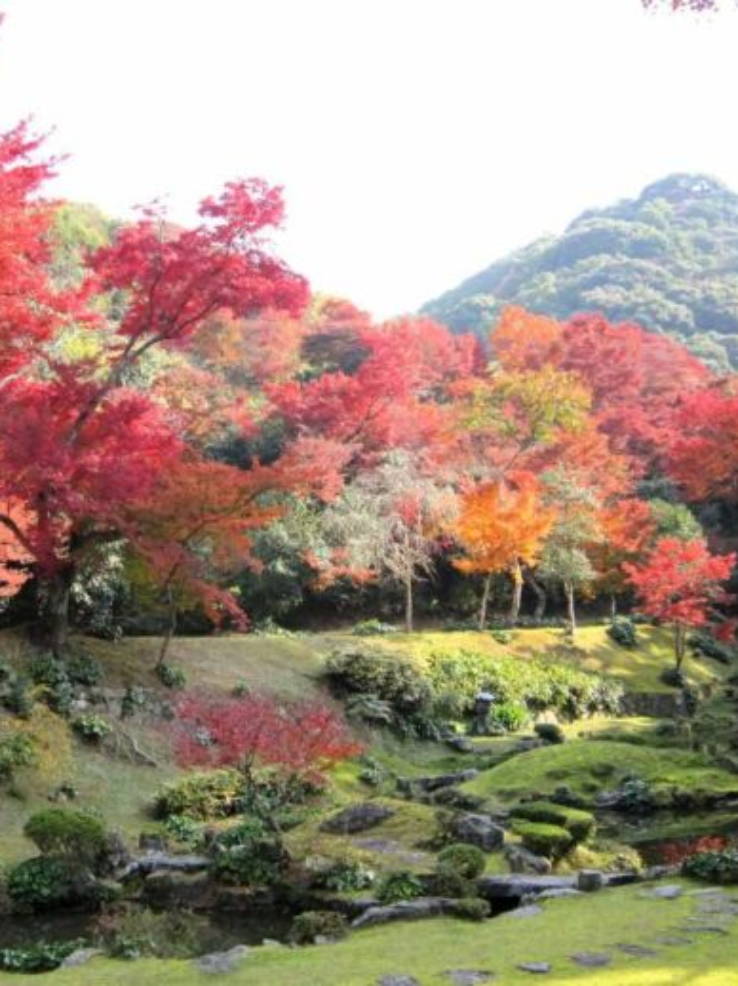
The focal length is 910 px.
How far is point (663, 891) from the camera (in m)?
8.078
